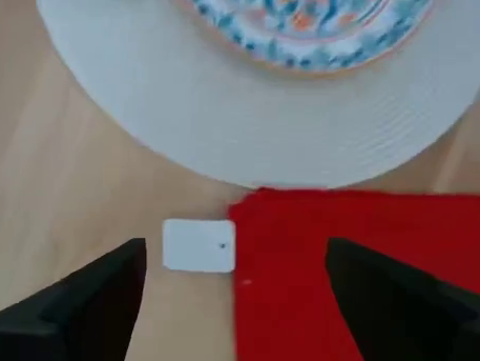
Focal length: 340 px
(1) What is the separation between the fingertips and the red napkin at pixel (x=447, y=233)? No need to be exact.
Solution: 23 cm
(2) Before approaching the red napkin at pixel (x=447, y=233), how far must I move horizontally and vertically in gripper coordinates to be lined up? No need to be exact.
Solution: 17 cm right and 6 cm down
